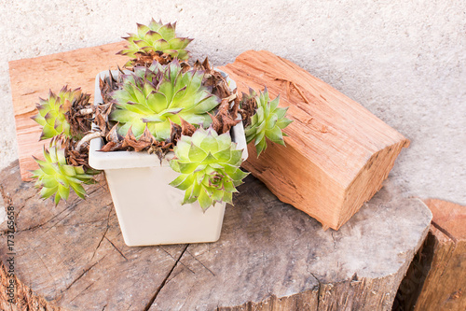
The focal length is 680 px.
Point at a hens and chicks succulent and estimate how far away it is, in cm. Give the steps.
Pixel: (159, 115)
Opposite edges: (38, 122), (290, 120)
Size in the image = √((290 - 38)² + (122 - 120)²) = 252 px
Physical size ≈ 17.8 cm
Depth = focal length × physical size / size in the image = 680 × 17.8 / 252 = 48.0 cm
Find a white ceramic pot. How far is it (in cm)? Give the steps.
Pixel: (156, 194)
Opposite edges: (92, 140), (213, 241)
Size in the image = √((213 - 92)² + (241 - 140)²) = 158 px
Physical size ≈ 11.7 cm
Depth = focal length × physical size / size in the image = 680 × 11.7 / 158 = 50.4 cm
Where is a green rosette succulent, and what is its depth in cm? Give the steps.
Pixel: (161, 100)
Opposite edges: (116, 106), (216, 96)
Size in the image = √((216 - 116)² + (106 - 96)²) = 100 px
Physical size ≈ 7.1 cm
Depth = focal length × physical size / size in the image = 680 × 7.1 / 100 = 48.3 cm
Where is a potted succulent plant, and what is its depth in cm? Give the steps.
Pixel: (157, 139)
Opposite edges: (45, 150), (289, 122)
Size in the image = √((289 - 45)² + (150 - 122)²) = 246 px
Physical size ≈ 17.5 cm
Depth = focal length × physical size / size in the image = 680 × 17.5 / 246 = 48.4 cm
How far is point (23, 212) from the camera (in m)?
0.589
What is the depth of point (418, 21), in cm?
60.9
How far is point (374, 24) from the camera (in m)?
0.620
